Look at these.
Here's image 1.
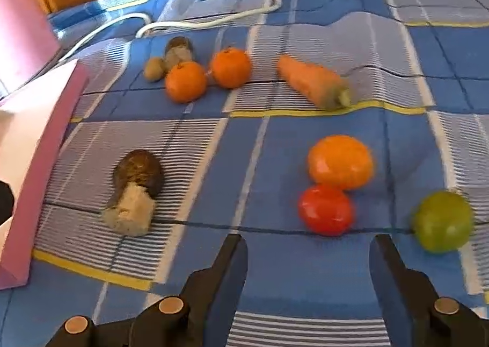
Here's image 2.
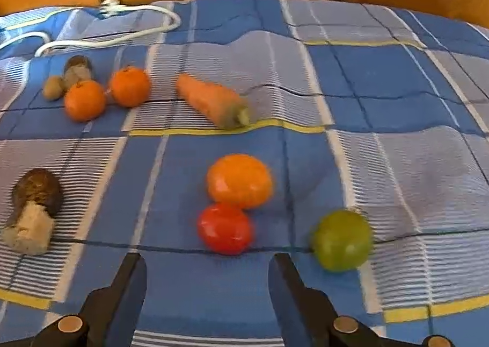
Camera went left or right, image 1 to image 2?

right

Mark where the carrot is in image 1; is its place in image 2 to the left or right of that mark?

left

